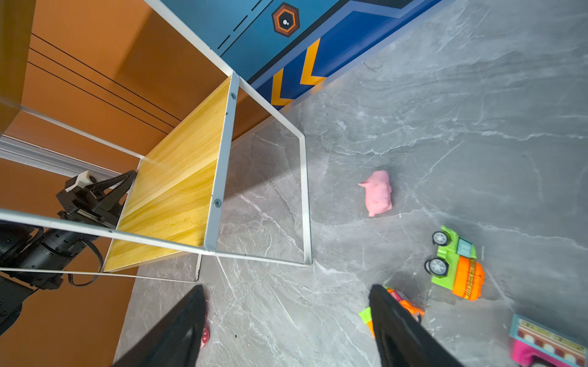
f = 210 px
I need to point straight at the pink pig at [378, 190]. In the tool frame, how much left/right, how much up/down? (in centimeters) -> To center the pink pig at [378, 190] on the tool axis, the gripper moves 10.3 cm to the right and 2.7 cm down.
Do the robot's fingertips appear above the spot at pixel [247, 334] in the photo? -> Yes.
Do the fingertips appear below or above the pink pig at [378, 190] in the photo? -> The fingertips appear below the pink pig at [378, 190] in the photo.
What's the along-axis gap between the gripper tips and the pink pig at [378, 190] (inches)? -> Projected onto the approach axis, the distance from the fingertips to the pink pig at [378, 190] comes to 5.2 in.
